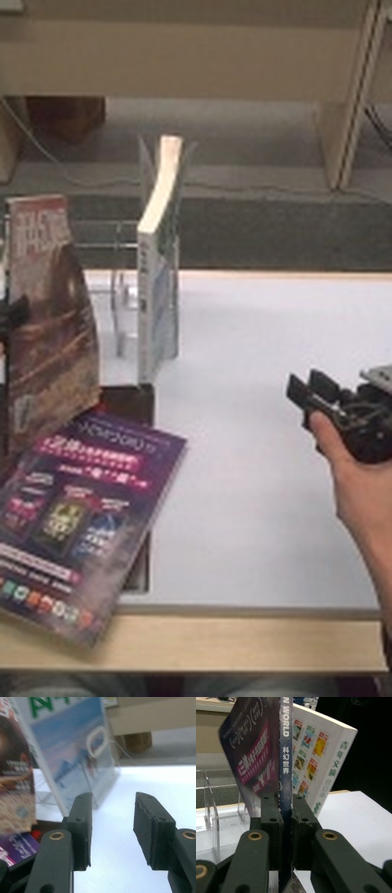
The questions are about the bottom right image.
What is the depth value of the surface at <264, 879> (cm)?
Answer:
4.9 cm
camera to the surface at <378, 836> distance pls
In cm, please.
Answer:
50.0 cm
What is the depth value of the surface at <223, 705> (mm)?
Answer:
1276 mm
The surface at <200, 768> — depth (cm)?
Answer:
185.2 cm
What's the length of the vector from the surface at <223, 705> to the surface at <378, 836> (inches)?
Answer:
52.8 in
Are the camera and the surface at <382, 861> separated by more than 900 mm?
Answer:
no
